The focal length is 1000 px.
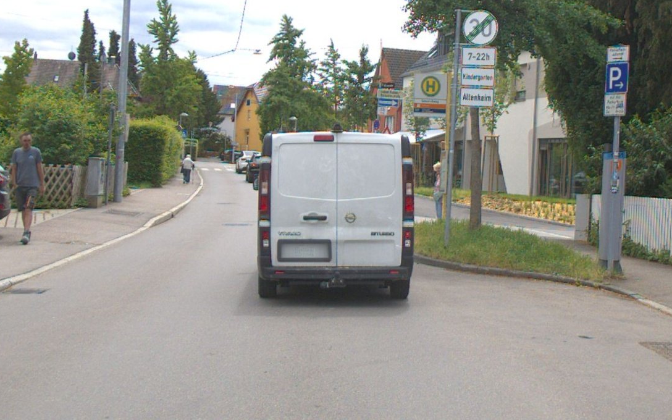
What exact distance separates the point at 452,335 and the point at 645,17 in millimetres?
13602

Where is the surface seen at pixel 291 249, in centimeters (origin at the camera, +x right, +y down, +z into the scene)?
(-49, 42, 1107)

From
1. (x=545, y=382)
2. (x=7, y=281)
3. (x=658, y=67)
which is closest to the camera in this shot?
(x=545, y=382)

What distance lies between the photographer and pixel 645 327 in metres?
10.3

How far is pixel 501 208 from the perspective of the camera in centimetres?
3856

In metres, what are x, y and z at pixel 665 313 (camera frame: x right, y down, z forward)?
(3.84, 1.15, 11.55)

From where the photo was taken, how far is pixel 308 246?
36.4ft

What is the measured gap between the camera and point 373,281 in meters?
11.2

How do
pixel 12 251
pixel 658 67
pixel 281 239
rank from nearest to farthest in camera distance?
pixel 281 239 < pixel 12 251 < pixel 658 67

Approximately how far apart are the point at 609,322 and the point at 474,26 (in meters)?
7.66

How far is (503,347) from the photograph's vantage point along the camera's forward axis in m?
8.88

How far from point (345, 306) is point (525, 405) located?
15.4 ft

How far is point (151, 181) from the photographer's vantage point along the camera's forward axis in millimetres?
43980

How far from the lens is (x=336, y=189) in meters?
11.1

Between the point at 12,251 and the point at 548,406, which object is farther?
the point at 12,251

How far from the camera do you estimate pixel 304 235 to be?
11.1 m

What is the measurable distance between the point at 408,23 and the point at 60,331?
986 centimetres

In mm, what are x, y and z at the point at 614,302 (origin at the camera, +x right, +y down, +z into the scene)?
(3445, 1096, 12288)

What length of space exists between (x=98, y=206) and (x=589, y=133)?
43.5 ft

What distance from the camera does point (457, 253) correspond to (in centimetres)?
1630

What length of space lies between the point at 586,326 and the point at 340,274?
8.86 ft

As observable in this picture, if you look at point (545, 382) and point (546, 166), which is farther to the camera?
point (546, 166)

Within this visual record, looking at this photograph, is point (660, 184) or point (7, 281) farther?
point (660, 184)
